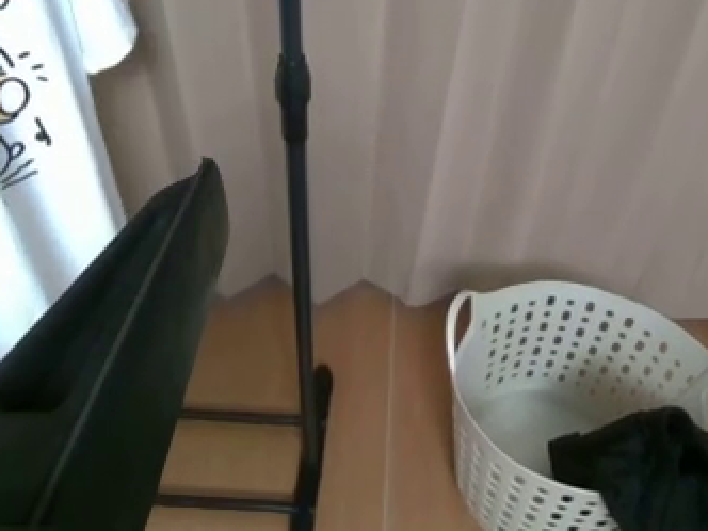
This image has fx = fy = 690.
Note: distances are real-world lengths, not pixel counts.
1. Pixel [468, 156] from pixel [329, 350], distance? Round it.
About 51 cm.
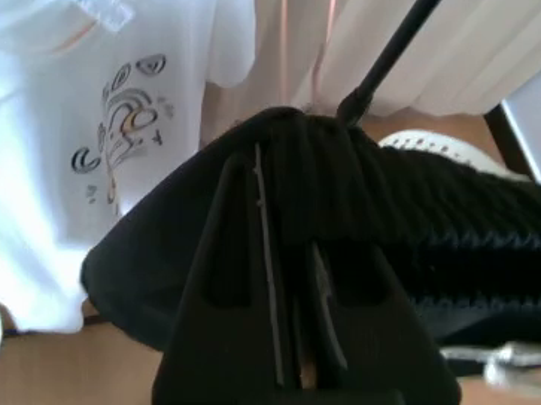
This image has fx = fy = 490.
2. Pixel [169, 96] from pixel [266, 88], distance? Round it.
About 74 cm.
